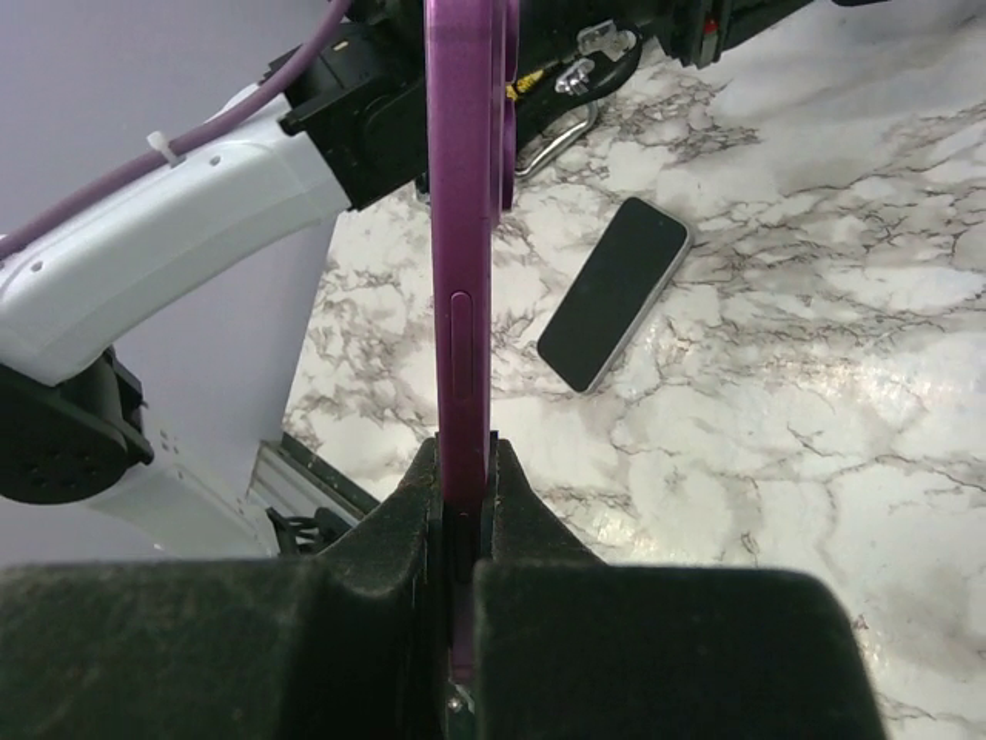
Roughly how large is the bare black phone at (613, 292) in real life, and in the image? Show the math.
Real span ≈ 14.3 cm
Edges: (560, 375), (664, 213)
Apparent span = √((664 - 560)² + (375 - 213)²) = 193 px
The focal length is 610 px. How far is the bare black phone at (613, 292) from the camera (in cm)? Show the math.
Depth = focal length · real span / apparent span = 610 · 14.3 / 193 = 45.2 cm
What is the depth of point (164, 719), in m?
0.029
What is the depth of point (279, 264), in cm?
78.6
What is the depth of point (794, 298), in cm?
37.0
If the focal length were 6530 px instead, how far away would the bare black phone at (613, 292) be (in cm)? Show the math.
Depth = focal length · real span / apparent span = 6530 · 14.3 / 193 = 483.8 cm
